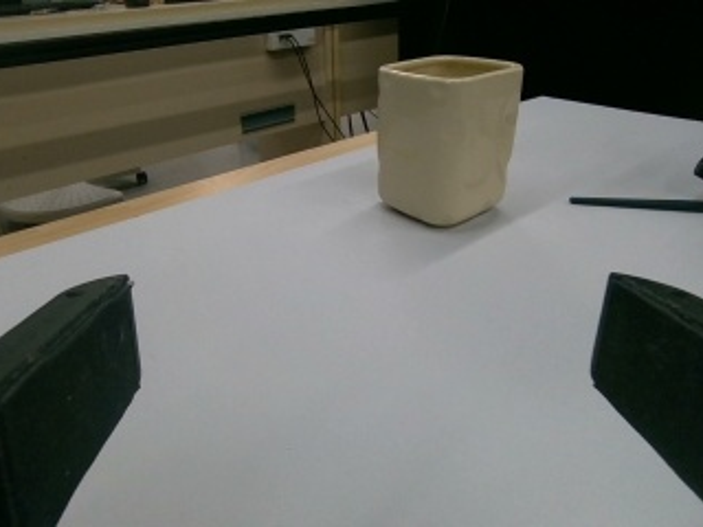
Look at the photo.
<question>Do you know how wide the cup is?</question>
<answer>99 mm</answer>
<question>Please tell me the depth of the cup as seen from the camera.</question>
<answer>315 mm</answer>
